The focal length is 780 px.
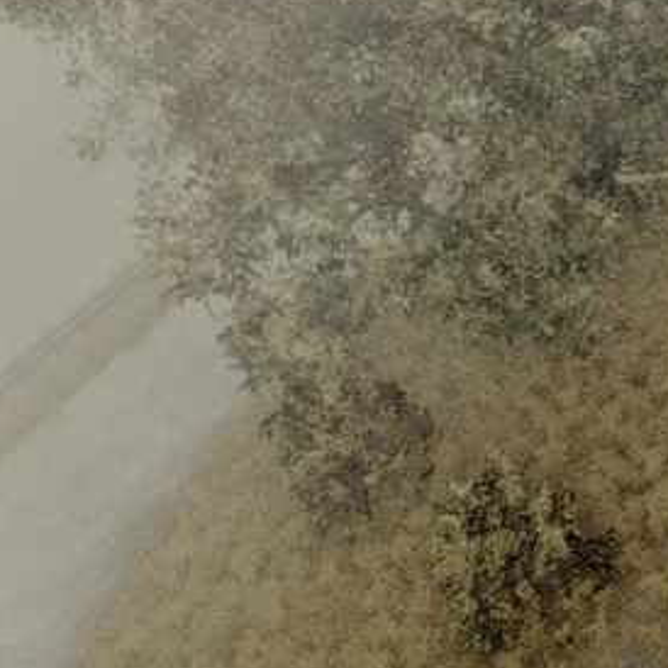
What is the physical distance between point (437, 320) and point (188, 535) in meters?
7.90

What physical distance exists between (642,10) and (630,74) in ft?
4.55

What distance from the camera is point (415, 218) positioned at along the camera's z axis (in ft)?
52.3

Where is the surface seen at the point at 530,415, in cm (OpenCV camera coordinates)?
(406, 171, 1556)

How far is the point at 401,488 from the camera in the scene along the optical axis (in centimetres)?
1572

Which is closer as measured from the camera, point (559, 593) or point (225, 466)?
point (559, 593)

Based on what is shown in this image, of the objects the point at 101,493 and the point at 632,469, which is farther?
the point at 101,493

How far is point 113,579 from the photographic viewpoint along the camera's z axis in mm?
20038

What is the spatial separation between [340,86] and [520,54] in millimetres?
3938

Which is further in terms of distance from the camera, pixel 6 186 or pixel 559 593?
pixel 6 186

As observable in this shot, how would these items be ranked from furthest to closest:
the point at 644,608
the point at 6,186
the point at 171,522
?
the point at 6,186
the point at 171,522
the point at 644,608

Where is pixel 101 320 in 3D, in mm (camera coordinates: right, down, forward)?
(-8611, -224, 33369)

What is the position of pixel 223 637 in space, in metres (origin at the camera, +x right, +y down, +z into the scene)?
(-2.05, 5.89, 15.16)

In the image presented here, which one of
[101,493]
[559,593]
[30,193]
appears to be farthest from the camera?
[30,193]

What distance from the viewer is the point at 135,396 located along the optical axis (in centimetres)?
2812

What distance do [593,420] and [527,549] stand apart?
444cm

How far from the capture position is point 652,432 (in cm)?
1278

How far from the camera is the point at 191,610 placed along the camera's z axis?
16.5 meters

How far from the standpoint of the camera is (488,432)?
1524 centimetres

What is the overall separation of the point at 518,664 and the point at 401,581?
3712 millimetres

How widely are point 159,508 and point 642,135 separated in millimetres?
15044
